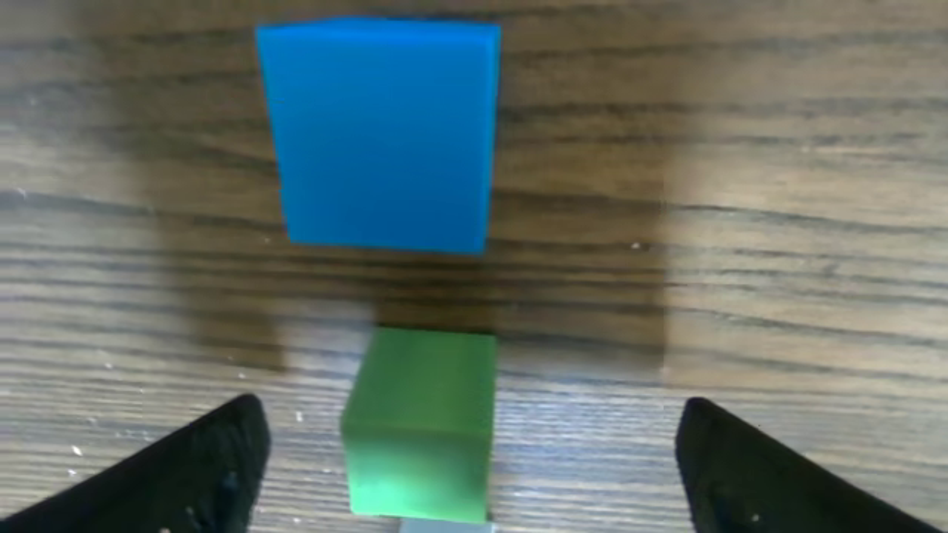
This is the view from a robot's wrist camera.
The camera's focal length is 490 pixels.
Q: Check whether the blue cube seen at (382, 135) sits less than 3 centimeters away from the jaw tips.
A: No
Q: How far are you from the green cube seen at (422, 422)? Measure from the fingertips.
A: 0.019 meters
